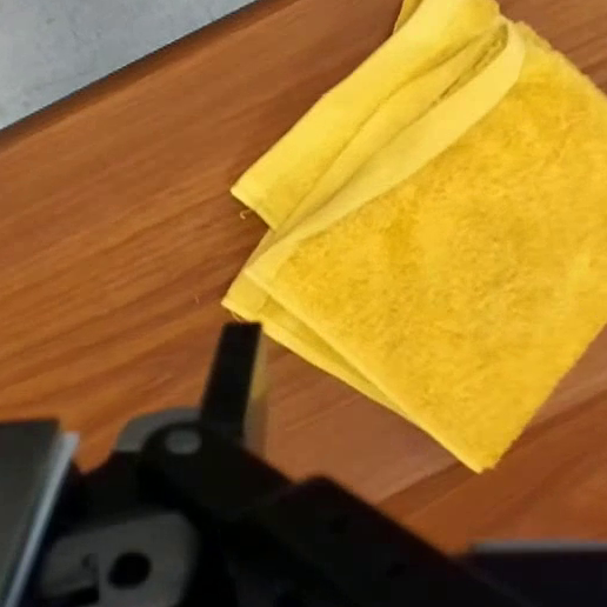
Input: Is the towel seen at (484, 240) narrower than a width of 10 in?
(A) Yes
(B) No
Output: (A) Yes
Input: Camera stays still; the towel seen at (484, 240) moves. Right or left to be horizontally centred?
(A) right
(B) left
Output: (B) left
